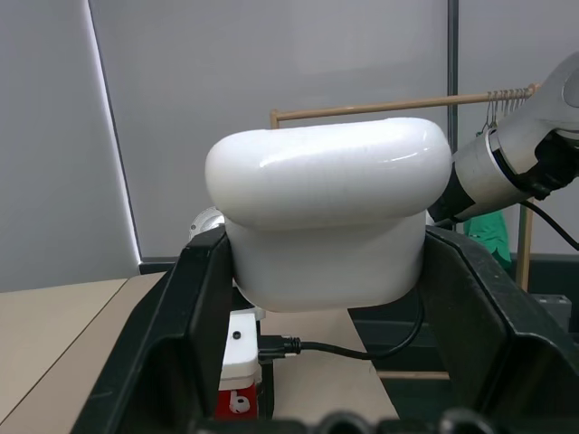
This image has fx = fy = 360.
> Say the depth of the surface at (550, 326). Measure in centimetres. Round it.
roughly 6 cm
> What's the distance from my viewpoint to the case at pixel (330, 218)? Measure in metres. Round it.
roughly 0.08 m
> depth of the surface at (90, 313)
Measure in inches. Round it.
roughly 21 in
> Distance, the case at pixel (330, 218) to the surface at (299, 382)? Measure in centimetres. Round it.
roughly 31 cm
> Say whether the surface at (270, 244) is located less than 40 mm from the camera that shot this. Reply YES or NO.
NO
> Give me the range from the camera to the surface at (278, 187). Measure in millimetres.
roughly 72 mm
